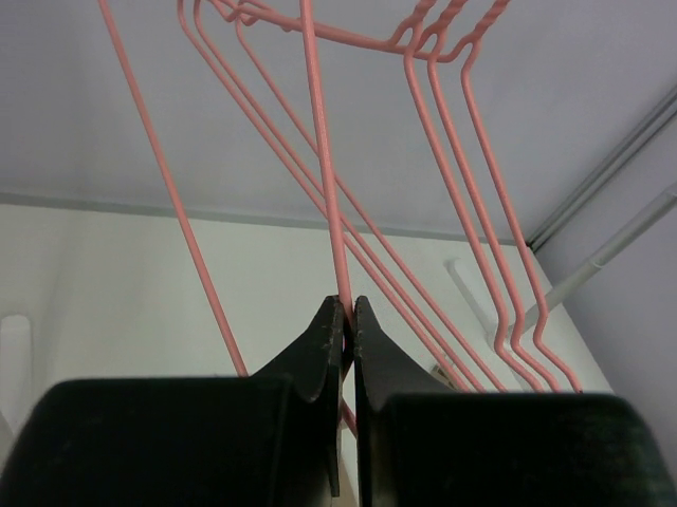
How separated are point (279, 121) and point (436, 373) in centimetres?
47.5

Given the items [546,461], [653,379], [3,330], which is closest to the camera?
[546,461]

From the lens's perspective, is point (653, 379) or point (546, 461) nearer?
point (546, 461)

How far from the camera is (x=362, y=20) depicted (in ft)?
1.798

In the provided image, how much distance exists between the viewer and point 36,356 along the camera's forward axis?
1.683 feet

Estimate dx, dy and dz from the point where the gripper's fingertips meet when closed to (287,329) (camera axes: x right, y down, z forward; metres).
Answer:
(-0.090, 0.098, 0.499)

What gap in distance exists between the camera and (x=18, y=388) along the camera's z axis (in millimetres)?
466

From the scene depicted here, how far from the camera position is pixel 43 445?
0.031 metres

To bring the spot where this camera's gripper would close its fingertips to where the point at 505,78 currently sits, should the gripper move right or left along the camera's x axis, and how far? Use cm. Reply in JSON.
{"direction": "right", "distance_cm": 25.9}

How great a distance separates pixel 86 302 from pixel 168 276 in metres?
0.117

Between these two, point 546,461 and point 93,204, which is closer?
point 546,461

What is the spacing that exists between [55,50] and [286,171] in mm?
353

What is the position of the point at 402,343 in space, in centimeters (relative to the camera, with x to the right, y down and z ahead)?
(9.9, 15.2, 69.9)

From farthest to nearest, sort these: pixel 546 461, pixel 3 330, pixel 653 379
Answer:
pixel 653 379 → pixel 3 330 → pixel 546 461

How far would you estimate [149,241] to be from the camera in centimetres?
67.3

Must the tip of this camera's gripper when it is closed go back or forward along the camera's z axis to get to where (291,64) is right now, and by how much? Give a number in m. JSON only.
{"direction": "forward", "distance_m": 0.428}

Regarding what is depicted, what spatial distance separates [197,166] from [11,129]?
0.251m

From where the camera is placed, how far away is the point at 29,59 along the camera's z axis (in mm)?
511

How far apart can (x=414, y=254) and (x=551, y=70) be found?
404 millimetres

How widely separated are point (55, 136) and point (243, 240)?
0.316 m

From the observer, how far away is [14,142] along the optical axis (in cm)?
58.8

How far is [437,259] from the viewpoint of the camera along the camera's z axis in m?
0.866

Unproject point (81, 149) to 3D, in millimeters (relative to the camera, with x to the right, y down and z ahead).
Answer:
(-395, -158, 617)

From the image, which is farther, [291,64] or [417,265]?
[417,265]

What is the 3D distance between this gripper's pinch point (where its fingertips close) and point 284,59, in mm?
517

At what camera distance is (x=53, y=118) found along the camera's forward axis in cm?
57.4

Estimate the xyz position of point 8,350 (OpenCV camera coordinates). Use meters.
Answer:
(-0.398, 0.114, 0.486)
